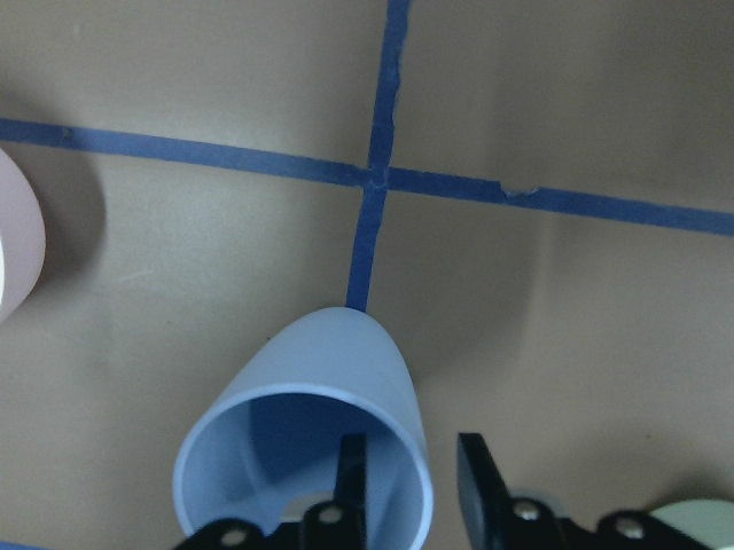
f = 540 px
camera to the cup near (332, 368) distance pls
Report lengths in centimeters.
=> 16.5 centimeters
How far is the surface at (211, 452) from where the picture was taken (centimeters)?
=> 18.3 centimeters
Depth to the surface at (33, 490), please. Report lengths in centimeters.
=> 29.8 centimeters
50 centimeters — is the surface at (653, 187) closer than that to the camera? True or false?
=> true
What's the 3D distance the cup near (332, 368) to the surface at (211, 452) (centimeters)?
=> 5.6 centimeters
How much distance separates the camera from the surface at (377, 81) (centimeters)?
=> 21.5 centimeters
